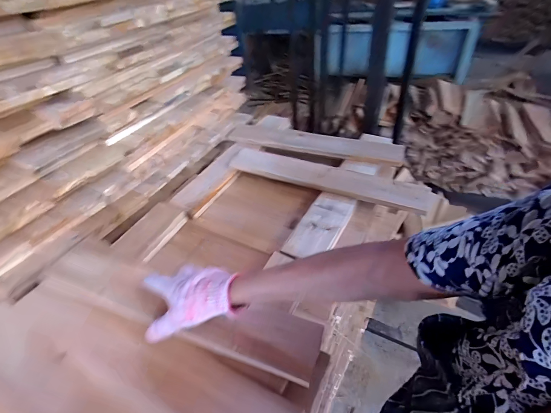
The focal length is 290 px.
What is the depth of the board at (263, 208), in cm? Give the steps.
Opposite edges: (193, 220), (317, 191)
Actual span ≈ 31.8 cm
Span in pixels = √((317 - 193)² + (220 - 191)²) = 127 px
Distance = focal length · actual span / span in pixels = 290 · 31.8 / 127 = 72.6 cm
